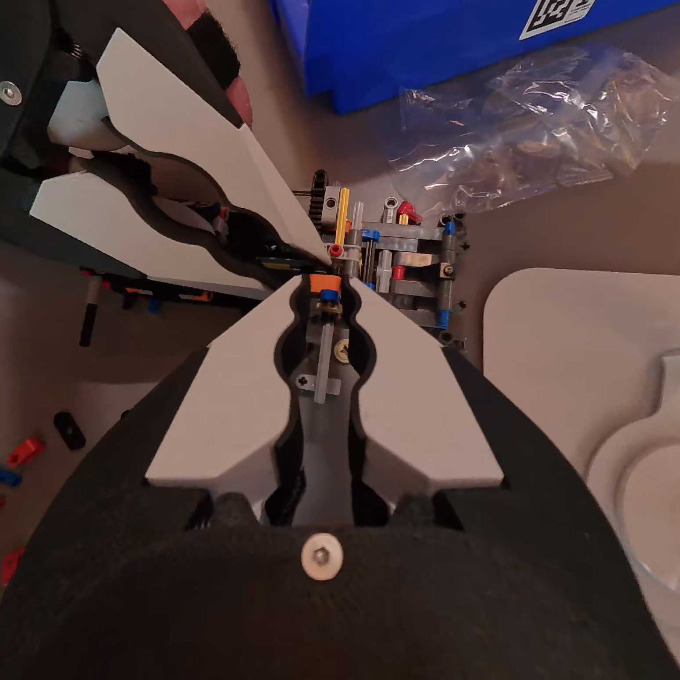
At what distance from the camera does the lego assembly at [402, 256] appear (centimetres)? A rough figure will do.

19

Which is nearer to the camera, would you say: point [413, 483] or the grey axle at [325, 361]?

point [413, 483]

How much distance separates the camera from the grey table at [589, 210] (centimetres)? A rough figure will do.

20

How far back from the lens is point [610, 108] (centimetres)? A rough figure will do.

20

how far apart the lego assembly at [402, 256] and the grey axle at [325, 361]
[centimetres] A rough figure will do.

7

How far back from the lens is point [407, 88] (centimetres)? A rough figure will do.

21

